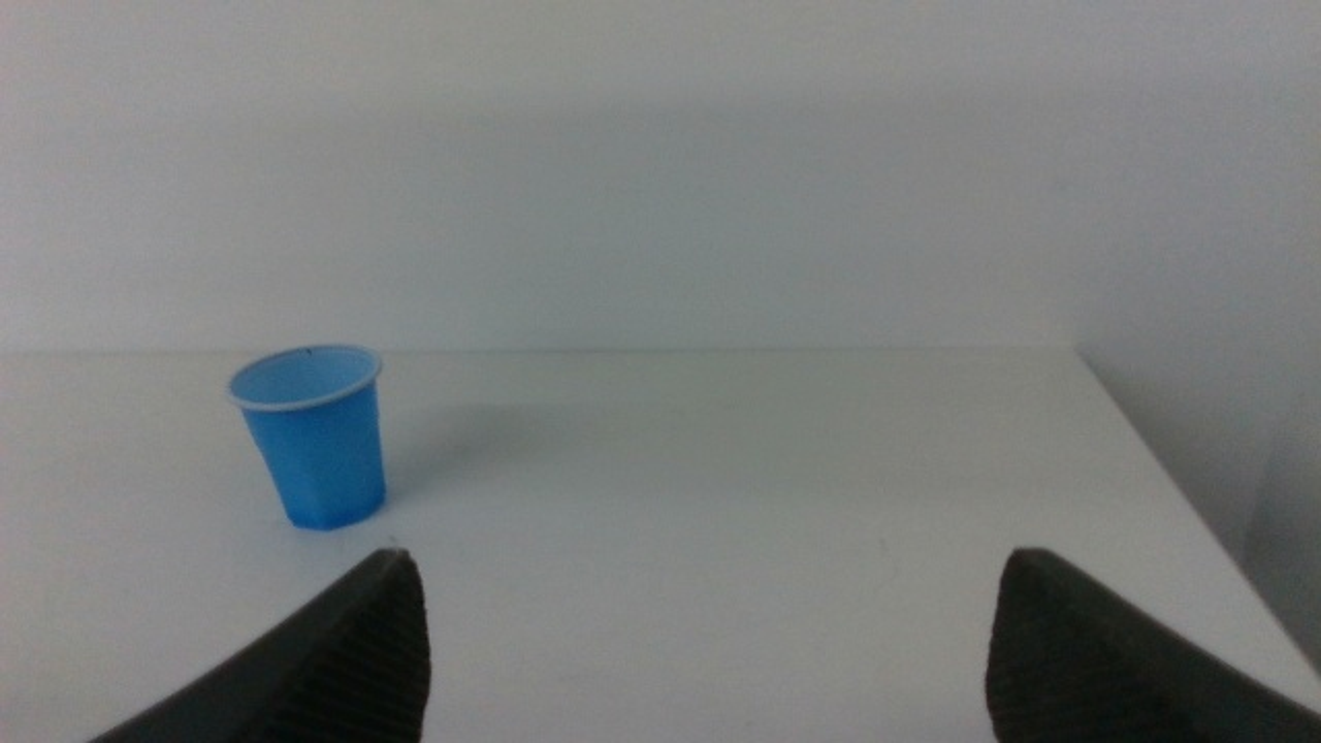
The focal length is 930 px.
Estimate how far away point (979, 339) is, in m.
0.637
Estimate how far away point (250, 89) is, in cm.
60.2
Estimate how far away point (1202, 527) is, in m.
0.442
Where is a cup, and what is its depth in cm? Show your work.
Pixel: (312, 436)
Opposite edges: (291, 349), (369, 515)
Apparent span = sqrt((369 - 291)^2 + (515 - 349)^2) = 183 px
Real span: about 9.5 cm
Distance from the camera = focal length * real span / apparent span = 930 * 9.5 / 183 = 48.3 cm
